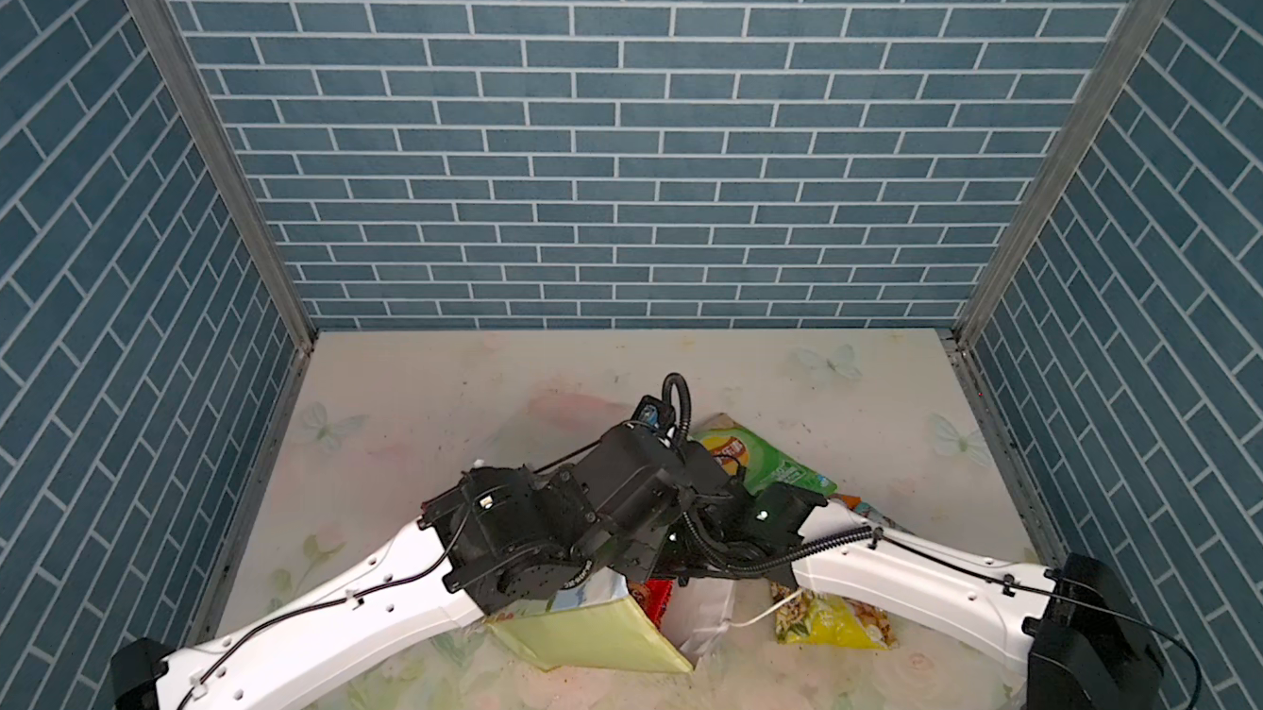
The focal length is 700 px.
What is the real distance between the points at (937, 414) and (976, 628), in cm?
71.9
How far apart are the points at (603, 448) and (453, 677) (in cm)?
53.4
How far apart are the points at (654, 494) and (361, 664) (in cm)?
21.2
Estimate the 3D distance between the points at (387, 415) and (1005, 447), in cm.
101.6
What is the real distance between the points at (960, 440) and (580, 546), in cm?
85.7
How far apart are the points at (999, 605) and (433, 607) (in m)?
0.37
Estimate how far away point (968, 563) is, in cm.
50.3
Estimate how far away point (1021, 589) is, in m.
0.47
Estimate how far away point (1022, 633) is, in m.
0.45
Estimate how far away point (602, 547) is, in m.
0.48
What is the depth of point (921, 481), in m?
1.05
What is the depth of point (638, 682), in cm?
85.6
